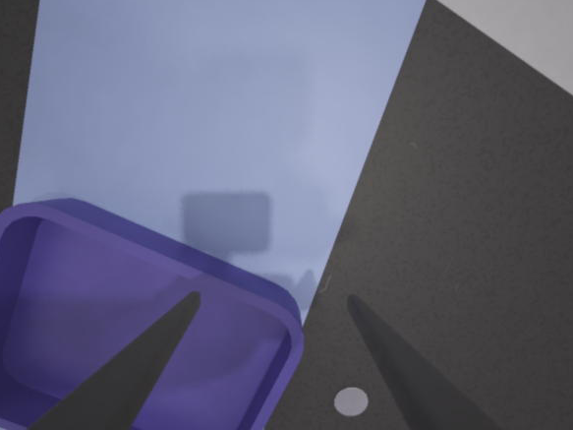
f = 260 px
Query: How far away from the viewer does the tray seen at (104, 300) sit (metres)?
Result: 0.180 metres
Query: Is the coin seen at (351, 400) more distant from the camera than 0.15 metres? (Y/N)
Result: Y
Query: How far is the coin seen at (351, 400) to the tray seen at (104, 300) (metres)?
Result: 0.199 metres
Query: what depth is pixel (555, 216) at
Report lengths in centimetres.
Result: 18.2 centimetres
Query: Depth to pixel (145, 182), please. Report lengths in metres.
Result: 0.169 metres
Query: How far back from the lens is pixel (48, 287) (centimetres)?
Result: 17.7 centimetres
